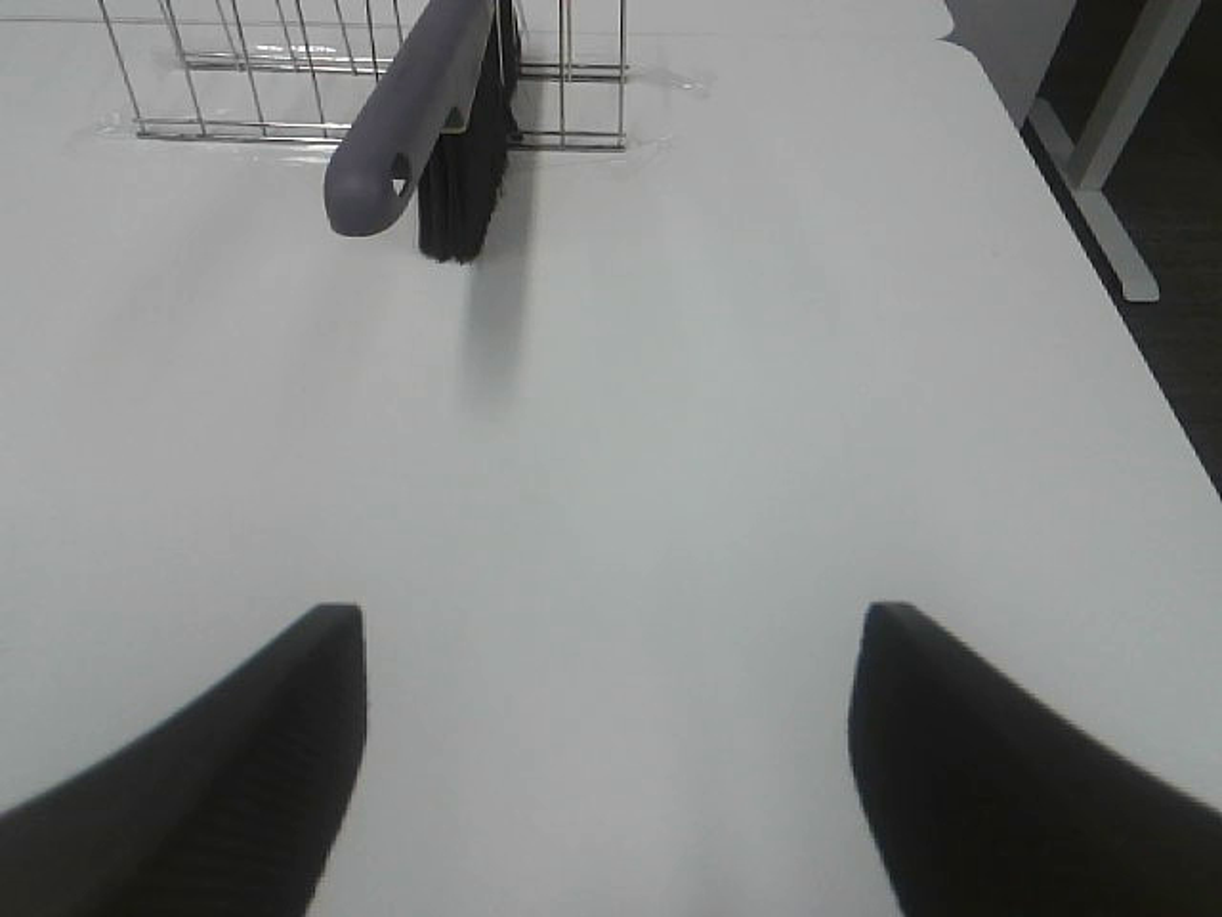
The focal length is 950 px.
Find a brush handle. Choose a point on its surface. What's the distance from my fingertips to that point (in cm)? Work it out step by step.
Where the fingertips would meet: pixel (612, 673), depth ≈ 12.0 cm
Brush handle: pixel (422, 96), depth ≈ 39.9 cm
Ahead = object depth − fingertip depth = 39.9 − 12.0 = 27.9 cm
Right of the fingertips ≈ -7.8 cm
Down from the fingertips ≈ -16.8 cm
Total distance = √(ahead² + right² + down²) = √(27.9² + (-7.8)² + (-16.8)²) = 33.5 cm
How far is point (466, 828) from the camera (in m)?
0.332
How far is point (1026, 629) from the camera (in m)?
0.390
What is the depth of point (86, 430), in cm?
43.9
